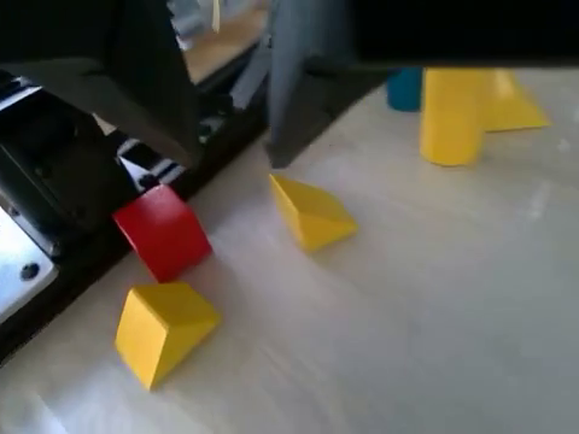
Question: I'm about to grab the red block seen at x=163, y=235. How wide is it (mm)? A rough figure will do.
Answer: 30 mm

